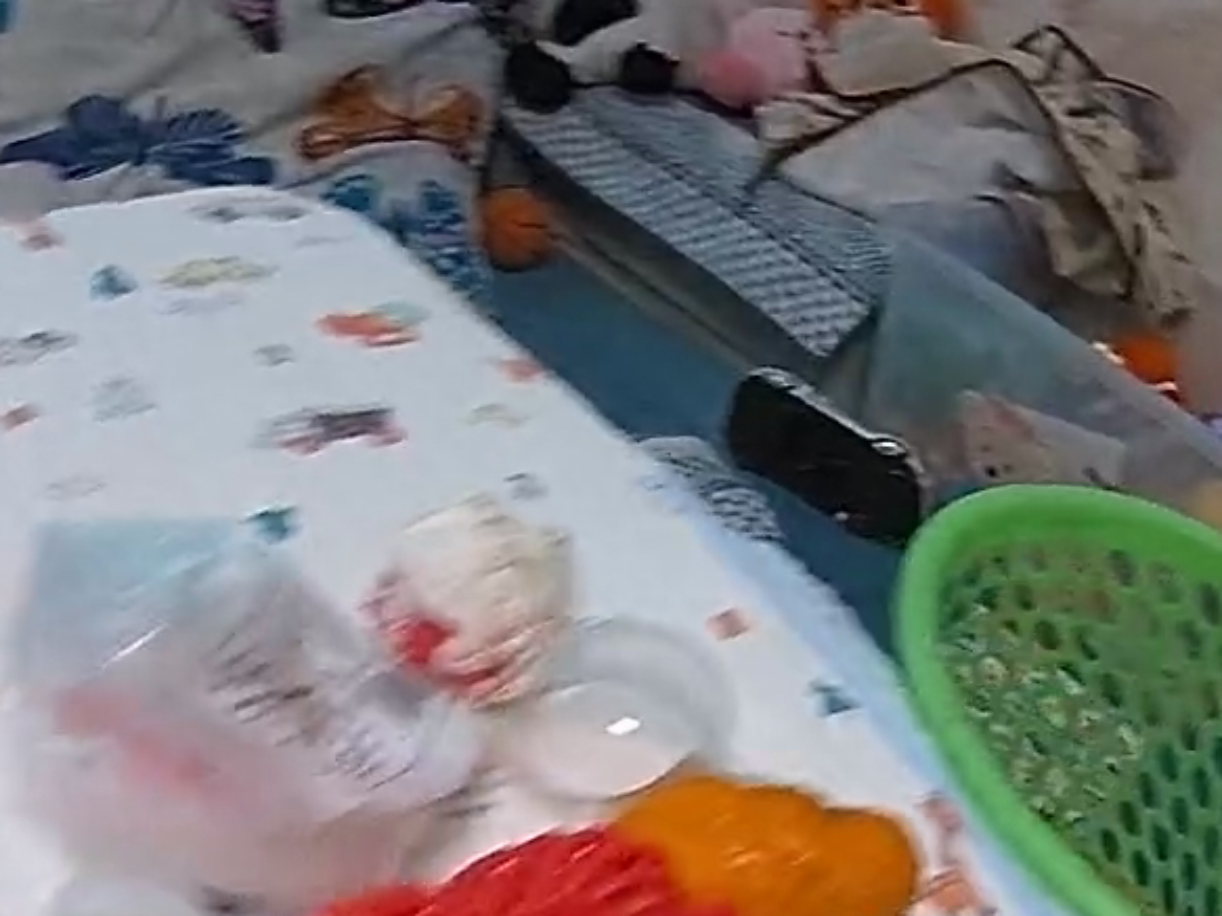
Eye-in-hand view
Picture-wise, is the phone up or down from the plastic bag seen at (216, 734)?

up

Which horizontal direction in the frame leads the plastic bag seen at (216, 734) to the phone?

right

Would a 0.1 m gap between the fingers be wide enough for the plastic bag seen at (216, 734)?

yes

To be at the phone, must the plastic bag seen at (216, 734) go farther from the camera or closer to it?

farther

